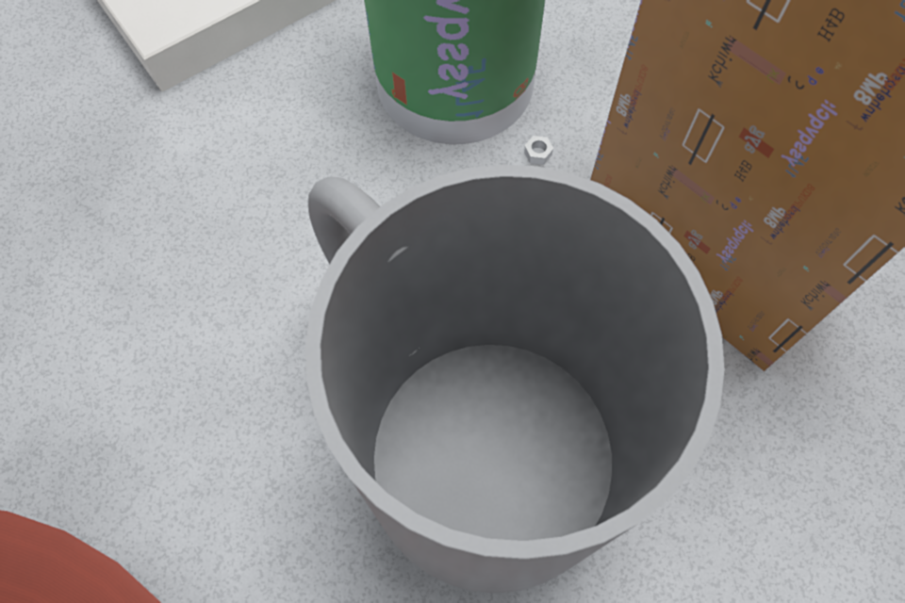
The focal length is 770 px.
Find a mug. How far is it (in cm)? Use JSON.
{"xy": [508, 366], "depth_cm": 26.4}
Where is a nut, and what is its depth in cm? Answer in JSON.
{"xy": [541, 144], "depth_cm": 30.2}
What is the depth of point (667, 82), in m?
0.204
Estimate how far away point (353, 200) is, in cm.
18.5
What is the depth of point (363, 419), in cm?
22.2
